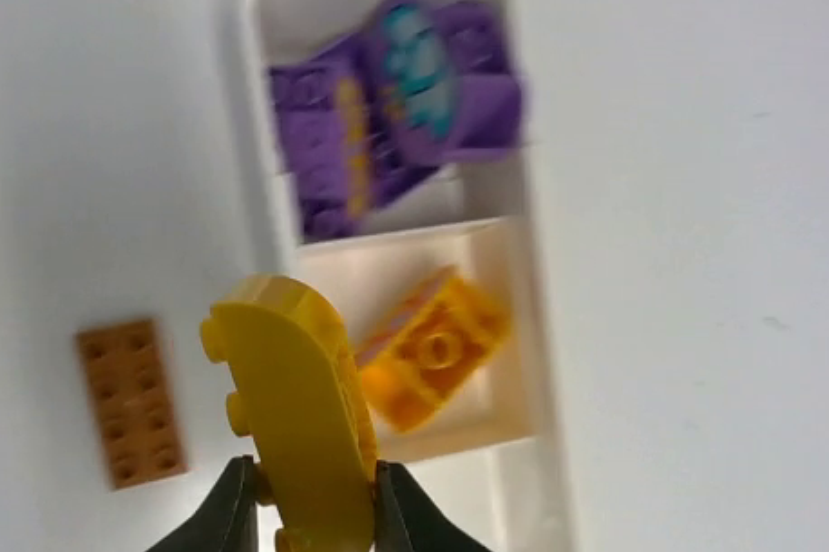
Is the brown lego at (120,355) thinner than 0.5 inches across? Write 1 for yes and 0 for no.
Answer:
0
If the brown lego at (120,355) stays put, which way does the yellow lego at (279,337) go to reach it, right or left?
Answer:
left
Does the brown lego at (120,355) have to move farther from or closer to the camera to get to the yellow lego at (279,337)?
Answer:
closer
